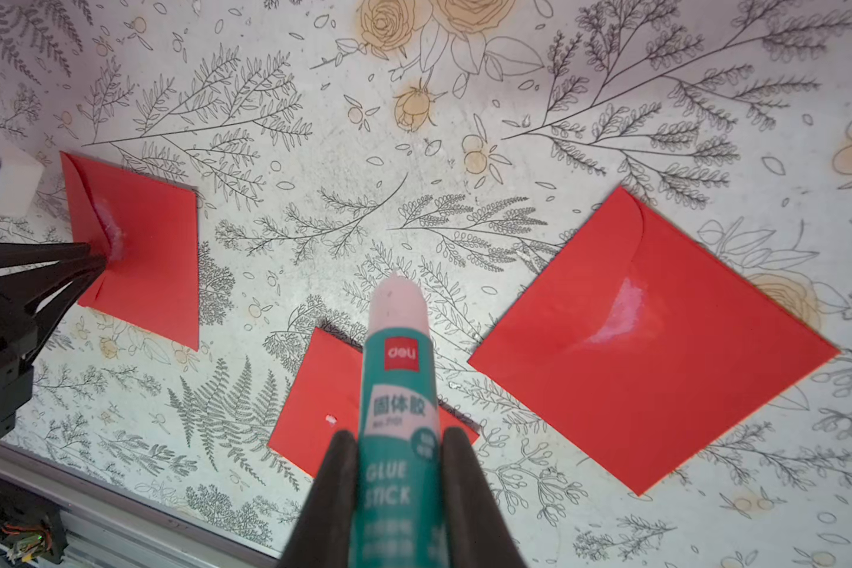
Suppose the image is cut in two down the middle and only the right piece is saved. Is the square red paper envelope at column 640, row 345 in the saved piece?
Yes.

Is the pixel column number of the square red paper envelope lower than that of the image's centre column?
No.

